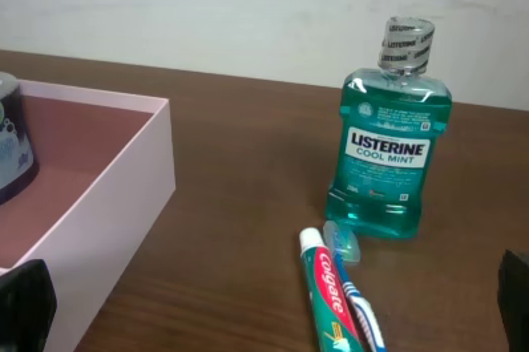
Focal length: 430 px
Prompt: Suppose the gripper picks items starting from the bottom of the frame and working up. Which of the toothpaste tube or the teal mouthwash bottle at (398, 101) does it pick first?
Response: The toothpaste tube.

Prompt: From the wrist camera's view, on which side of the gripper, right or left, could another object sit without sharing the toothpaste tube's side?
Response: Left.

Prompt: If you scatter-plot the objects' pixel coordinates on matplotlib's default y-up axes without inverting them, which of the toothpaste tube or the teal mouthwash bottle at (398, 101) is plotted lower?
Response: The teal mouthwash bottle.

